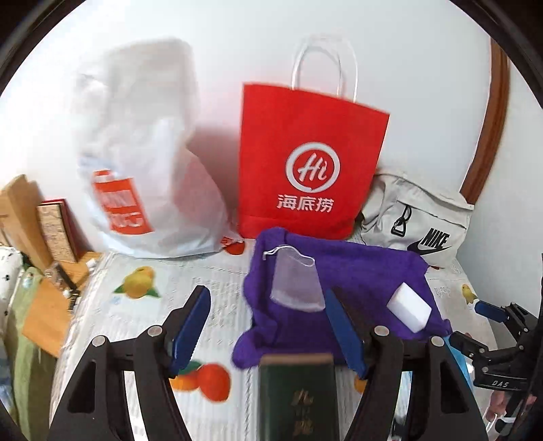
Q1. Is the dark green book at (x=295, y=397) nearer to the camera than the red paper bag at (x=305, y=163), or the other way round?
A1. The dark green book.

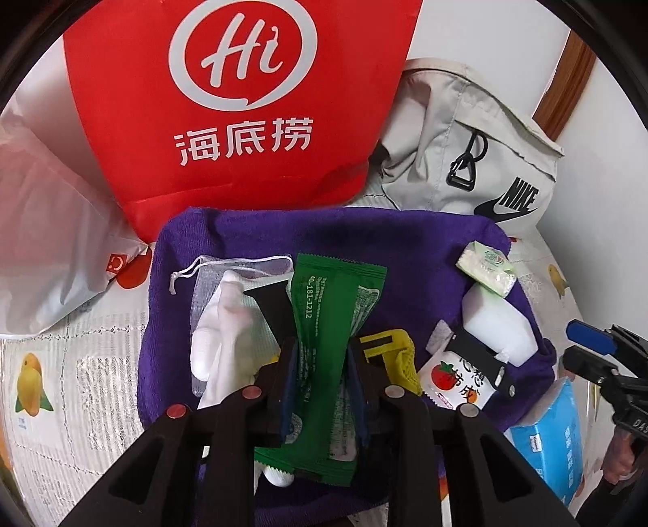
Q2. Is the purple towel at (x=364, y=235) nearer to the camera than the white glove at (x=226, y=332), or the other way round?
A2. The white glove.

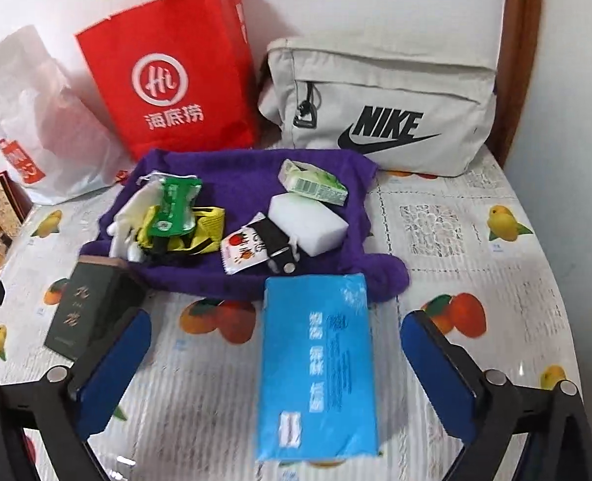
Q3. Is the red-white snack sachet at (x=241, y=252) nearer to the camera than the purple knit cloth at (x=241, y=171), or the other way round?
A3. The red-white snack sachet.

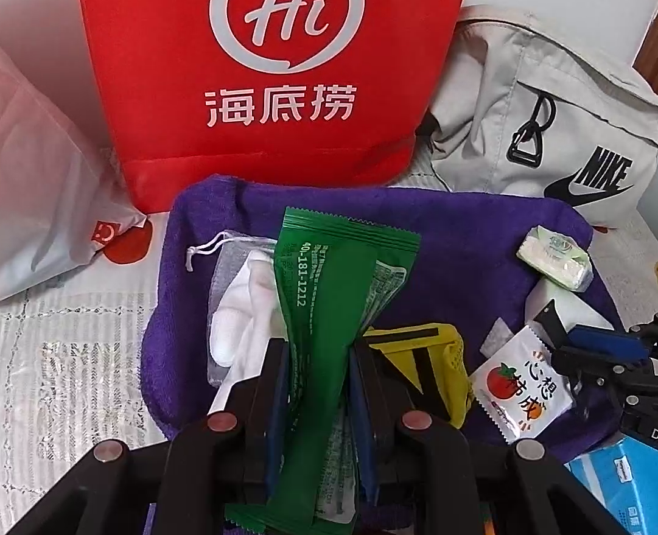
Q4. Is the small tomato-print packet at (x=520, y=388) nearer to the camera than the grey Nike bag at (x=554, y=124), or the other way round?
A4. The small tomato-print packet.

